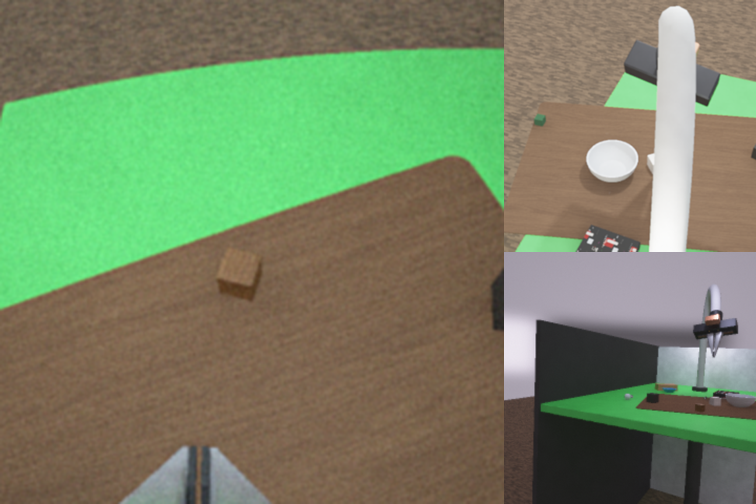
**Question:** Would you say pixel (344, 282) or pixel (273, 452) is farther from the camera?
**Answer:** Pixel (344, 282)

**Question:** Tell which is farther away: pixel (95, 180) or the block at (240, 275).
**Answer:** Pixel (95, 180)

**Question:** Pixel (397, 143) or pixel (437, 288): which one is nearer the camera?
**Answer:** Pixel (437, 288)

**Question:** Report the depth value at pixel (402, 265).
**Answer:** 359 millimeters

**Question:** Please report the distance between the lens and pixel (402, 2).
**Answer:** 1887 millimeters

